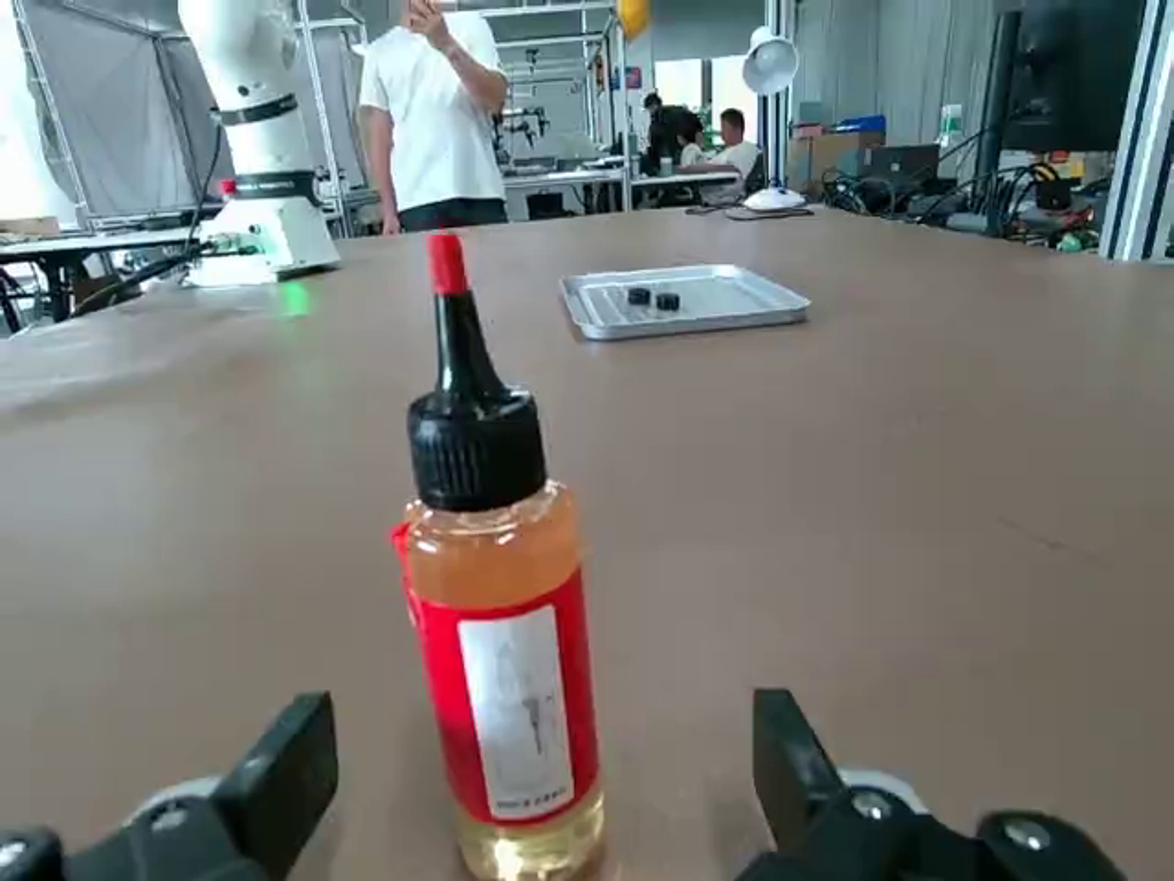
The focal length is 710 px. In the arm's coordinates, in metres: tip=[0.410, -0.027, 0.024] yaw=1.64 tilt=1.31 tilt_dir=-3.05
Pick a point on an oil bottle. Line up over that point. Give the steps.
Oil bottle: at (501, 680)
Where the gripper would land: (562, 794)
Gap right in the image: about -0.006 m
Gap up in the image: about -0.023 m (measured in the arm's xy plane; from this camera angle, the point appears above the landing spot)
Image right, in the arm's axes = (cos(yaw), sin(yaw)) = (cos(1.64), sin(1.64)) = (-0.069, 0.998)
Image up, in the arm's axes = (-sin(yaw), cos(yaw)) = (-0.998, -0.069)
Move = gap right * image right + gap up * image up = -0.006 * (-0.069, 0.998) + (-0.023) * (-0.998, -0.069) = (0.023, -0.004) m
Goal = tip + move = (0.410, -0.027) + (0.023, -0.004) = (0.433, -0.031) m
Length of the move = sqrt(0.023^2 + (-0.004)^2) = 0.023 m
Lined up before the move (within 0.02 m)? 0.023 >= 0.02, so no
